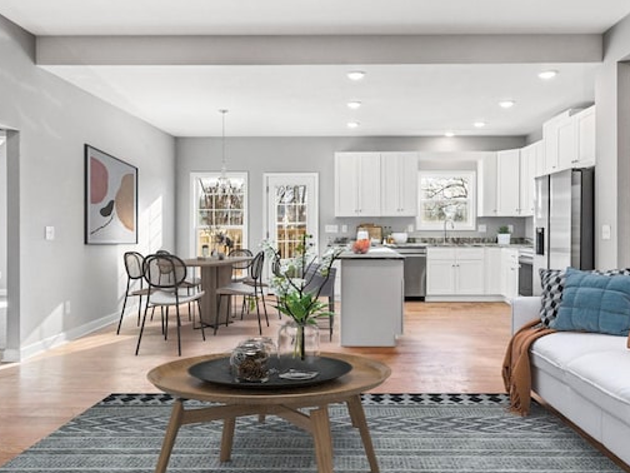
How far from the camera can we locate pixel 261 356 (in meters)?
2.30

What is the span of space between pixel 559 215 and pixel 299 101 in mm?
3103

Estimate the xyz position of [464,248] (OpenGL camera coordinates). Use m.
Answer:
(2.21, -0.18, -8.71)

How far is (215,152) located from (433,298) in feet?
13.4

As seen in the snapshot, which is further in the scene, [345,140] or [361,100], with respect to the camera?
[345,140]

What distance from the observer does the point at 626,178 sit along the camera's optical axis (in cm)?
458

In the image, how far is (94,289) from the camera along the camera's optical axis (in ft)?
21.1

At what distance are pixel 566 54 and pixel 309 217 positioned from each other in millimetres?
5136

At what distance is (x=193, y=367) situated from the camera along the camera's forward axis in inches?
99.4

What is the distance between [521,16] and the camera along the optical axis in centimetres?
456

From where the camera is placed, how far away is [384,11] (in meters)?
4.51

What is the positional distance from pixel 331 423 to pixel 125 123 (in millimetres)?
5349

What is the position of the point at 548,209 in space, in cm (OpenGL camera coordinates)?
(230, 27, -577)

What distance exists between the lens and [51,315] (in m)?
5.52

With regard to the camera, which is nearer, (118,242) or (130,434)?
(130,434)

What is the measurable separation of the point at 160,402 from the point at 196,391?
1.61 metres

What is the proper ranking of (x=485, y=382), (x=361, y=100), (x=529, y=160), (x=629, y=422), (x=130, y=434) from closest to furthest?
1. (x=629, y=422)
2. (x=130, y=434)
3. (x=485, y=382)
4. (x=361, y=100)
5. (x=529, y=160)

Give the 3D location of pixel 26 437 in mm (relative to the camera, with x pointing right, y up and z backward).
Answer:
(-1464, -1022, -3080)

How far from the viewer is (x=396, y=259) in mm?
5361

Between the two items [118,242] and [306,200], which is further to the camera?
[306,200]

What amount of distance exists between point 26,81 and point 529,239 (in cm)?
695

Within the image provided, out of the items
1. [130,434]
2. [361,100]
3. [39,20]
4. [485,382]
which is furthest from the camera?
[361,100]

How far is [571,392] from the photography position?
9.35ft
